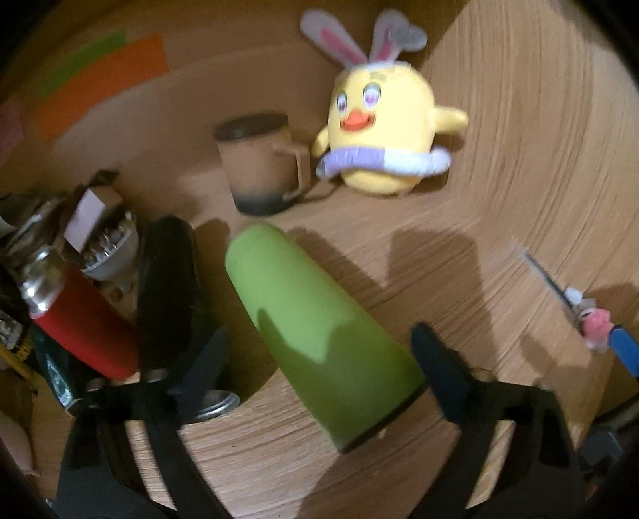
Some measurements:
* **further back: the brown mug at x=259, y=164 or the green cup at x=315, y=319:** the brown mug
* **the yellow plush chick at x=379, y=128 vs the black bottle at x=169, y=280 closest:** the black bottle
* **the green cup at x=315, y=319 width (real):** 2 inches
